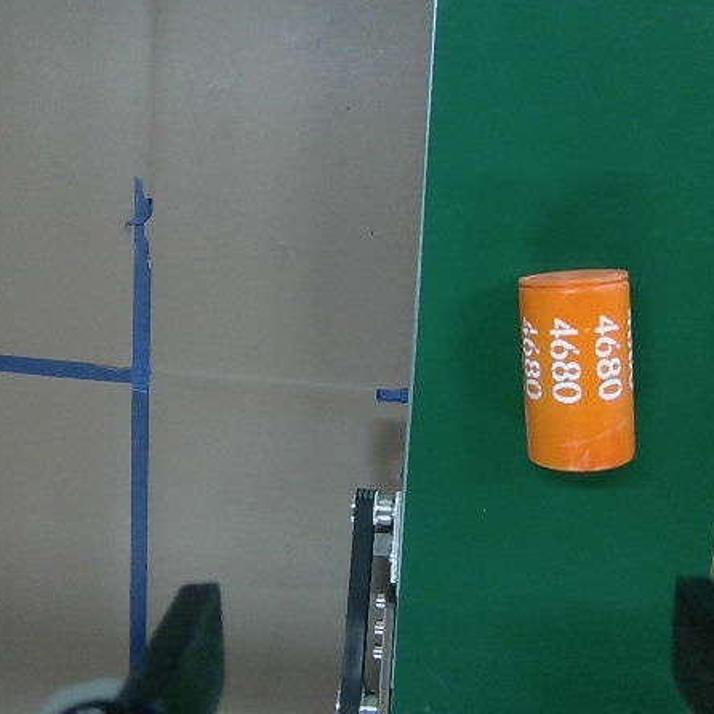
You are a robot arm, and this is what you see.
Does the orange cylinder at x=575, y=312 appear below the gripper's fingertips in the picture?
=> no
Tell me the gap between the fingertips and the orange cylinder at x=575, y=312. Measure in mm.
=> roughly 175 mm
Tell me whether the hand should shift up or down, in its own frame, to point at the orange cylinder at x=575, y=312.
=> up
